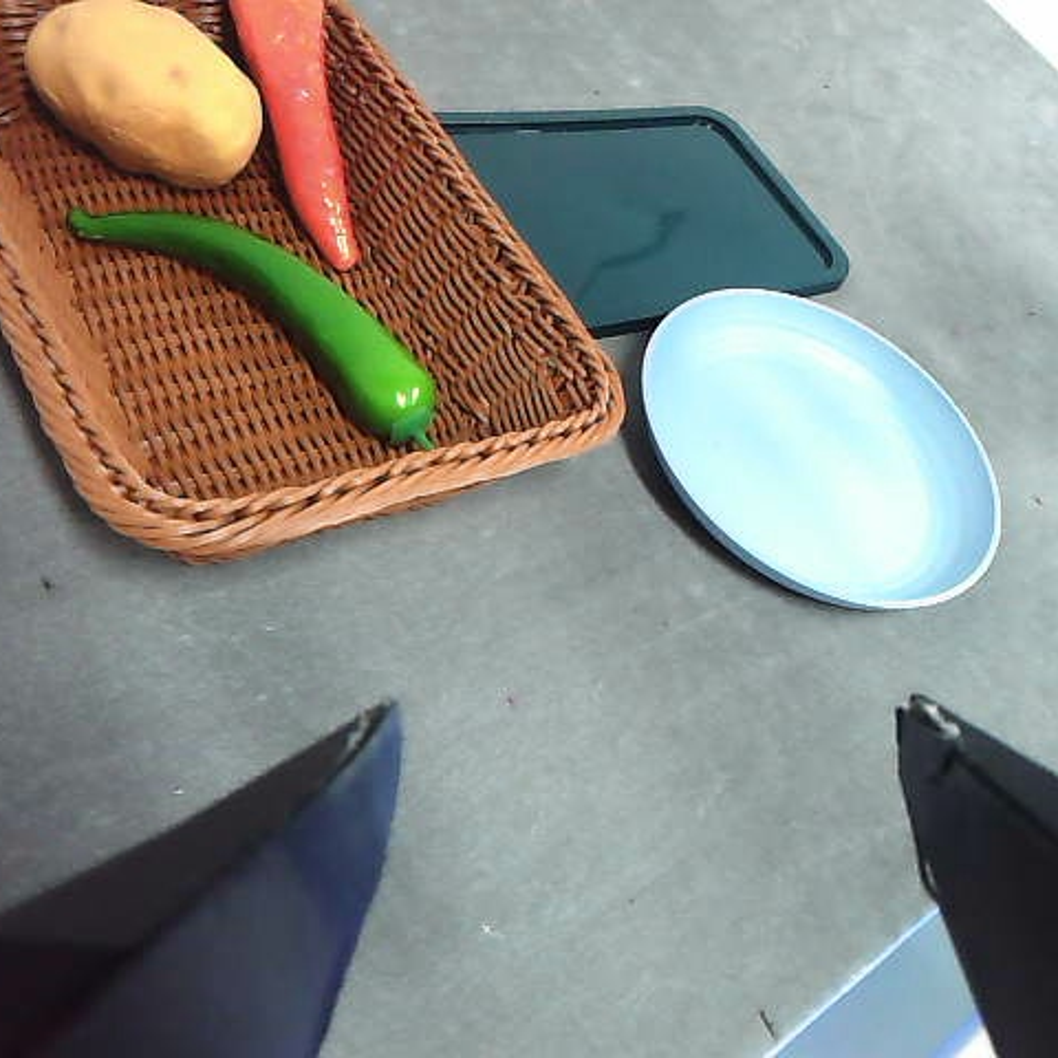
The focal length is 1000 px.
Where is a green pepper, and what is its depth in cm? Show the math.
Pixel: (265, 294)
Opposite edges: (137, 212), (436, 411)
Apparent size = sqrt((436 - 137)**2 + (411 - 212)**2) = 359 px
Physical size ~ 14.2 cm
Depth = focal length * physical size / apparent size = 1000 * 14.2 / 359 = 39.6 cm
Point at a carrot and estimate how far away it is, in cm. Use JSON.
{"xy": [296, 122], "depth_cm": 43.1}
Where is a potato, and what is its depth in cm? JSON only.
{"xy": [142, 91], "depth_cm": 38.5}
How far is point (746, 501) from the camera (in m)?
0.475
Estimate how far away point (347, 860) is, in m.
0.110
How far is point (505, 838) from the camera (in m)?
0.339
